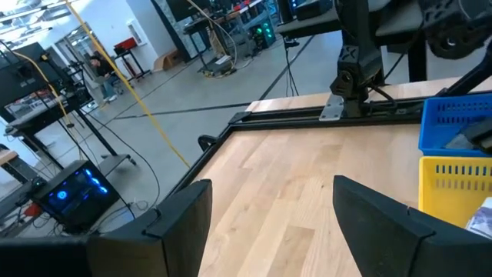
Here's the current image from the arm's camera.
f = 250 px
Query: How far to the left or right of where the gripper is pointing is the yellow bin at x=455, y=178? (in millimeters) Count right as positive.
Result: +282
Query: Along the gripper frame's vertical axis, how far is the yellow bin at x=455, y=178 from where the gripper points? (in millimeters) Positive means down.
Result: +113
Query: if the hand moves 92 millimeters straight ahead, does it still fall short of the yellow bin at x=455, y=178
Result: yes
